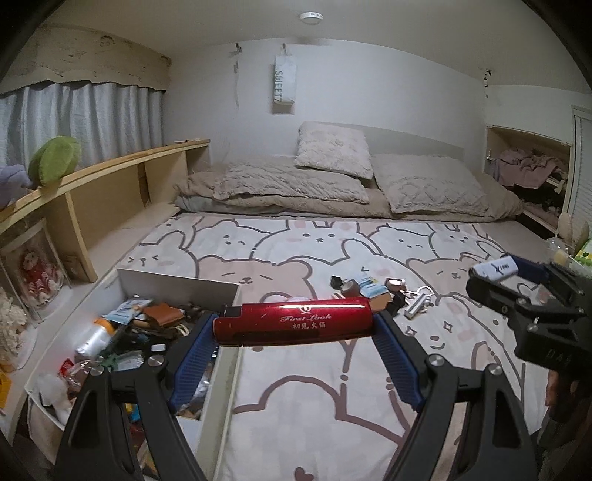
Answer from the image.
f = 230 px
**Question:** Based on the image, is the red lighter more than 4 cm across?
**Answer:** No.

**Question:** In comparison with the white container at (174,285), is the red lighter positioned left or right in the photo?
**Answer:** Right.

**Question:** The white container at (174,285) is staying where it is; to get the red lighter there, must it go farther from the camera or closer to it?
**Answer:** Farther.

